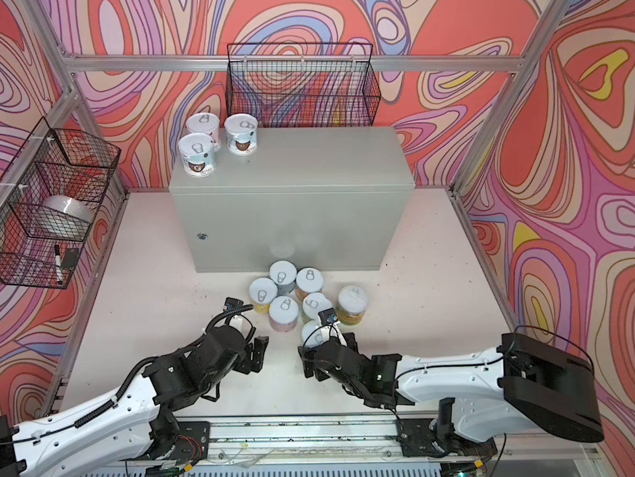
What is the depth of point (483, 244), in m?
1.14
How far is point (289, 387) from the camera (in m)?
0.83
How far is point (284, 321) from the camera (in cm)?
87.6
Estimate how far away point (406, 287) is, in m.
1.00
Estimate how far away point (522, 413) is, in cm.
45.0
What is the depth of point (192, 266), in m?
1.01
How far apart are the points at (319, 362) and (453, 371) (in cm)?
23.0
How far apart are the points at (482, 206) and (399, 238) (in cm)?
29.9
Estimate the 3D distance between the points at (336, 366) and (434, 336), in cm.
37.3
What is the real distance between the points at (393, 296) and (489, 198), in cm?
47.0
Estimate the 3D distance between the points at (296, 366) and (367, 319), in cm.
23.1
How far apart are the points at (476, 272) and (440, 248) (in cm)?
11.7
